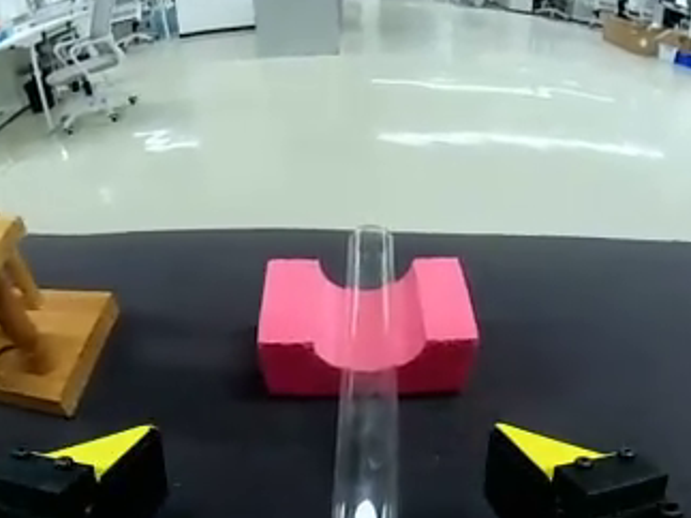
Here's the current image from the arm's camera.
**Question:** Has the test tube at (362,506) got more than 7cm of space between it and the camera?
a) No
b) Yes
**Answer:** b

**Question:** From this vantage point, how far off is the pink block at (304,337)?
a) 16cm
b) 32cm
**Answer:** a

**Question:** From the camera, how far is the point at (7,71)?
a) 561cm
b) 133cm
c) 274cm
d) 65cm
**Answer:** c

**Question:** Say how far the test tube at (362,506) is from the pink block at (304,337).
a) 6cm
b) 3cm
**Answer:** a

